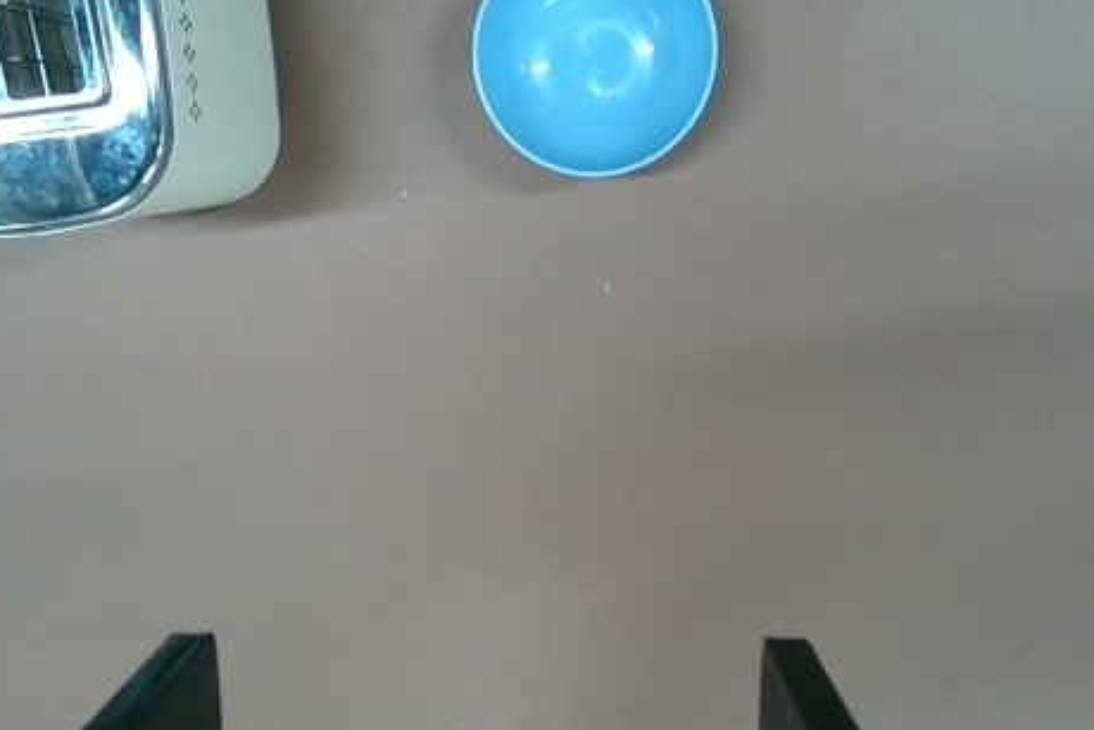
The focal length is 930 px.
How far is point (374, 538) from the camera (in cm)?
61.9
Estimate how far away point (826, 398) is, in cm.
58.9
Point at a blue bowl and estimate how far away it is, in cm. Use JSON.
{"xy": [595, 43], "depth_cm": 53.5}
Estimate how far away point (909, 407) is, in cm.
58.8
